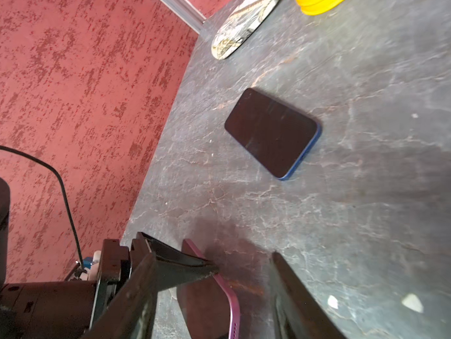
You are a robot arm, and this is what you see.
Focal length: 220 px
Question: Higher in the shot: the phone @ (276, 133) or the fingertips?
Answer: the phone @ (276, 133)

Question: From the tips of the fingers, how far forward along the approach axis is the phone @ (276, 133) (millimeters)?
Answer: 174 millimeters

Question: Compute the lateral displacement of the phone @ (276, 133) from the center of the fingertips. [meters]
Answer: right: 0.078 meters

